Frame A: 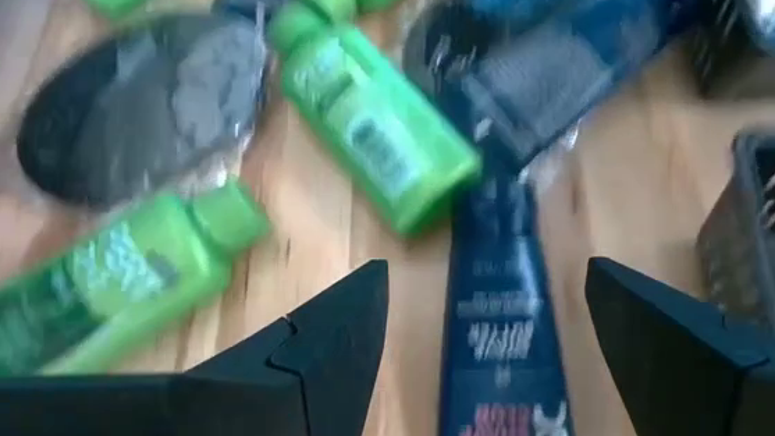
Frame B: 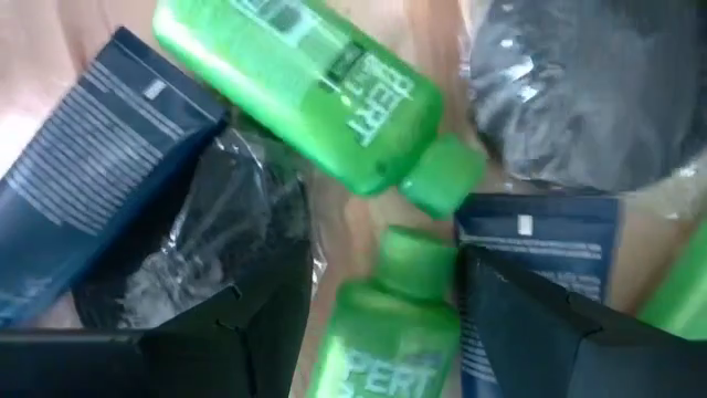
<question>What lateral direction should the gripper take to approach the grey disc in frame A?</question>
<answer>Left.</answer>
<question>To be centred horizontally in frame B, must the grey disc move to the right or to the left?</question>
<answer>Left.</answer>
